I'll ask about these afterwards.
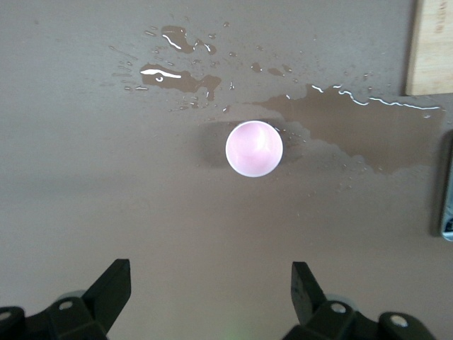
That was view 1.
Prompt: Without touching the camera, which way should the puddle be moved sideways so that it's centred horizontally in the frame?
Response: left

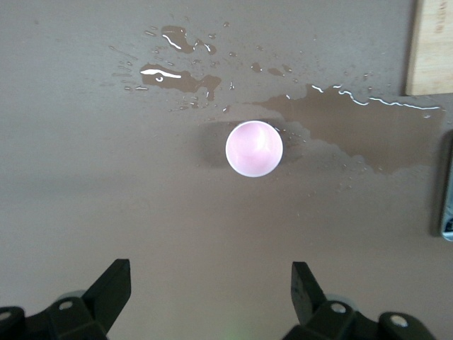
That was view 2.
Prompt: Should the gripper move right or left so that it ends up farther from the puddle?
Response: left

